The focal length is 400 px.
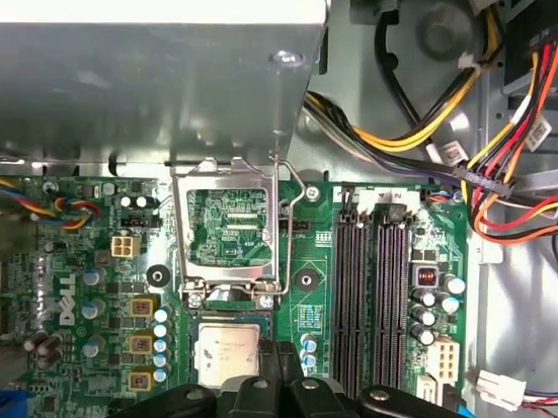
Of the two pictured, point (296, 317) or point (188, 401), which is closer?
point (188, 401)

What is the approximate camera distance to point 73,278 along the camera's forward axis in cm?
19.7

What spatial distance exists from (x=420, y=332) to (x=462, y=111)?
4.58 inches

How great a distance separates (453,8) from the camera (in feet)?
0.719

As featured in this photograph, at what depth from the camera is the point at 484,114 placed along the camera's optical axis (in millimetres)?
214

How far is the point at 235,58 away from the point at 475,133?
0.181 meters

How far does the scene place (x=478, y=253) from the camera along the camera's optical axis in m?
0.211

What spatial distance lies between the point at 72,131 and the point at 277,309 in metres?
0.122

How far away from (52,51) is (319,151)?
0.155 meters

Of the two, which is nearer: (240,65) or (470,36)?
(240,65)

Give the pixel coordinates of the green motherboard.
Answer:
[61, 232]

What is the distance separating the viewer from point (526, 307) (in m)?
0.217

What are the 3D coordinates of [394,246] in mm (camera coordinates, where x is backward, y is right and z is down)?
(-197, 56, 18)

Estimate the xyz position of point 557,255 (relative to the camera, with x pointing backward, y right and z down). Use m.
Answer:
(-0.214, 0.145, 0.025)

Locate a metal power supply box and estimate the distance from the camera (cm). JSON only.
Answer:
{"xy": [132, 69], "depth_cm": 8.0}

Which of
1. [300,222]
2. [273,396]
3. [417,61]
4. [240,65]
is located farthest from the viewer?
[417,61]

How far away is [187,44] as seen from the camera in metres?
0.069

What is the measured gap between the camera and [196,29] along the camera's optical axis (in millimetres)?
64

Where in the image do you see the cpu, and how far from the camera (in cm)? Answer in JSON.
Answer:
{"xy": [229, 349], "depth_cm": 19.1}

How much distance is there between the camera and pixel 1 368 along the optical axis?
6.79 inches
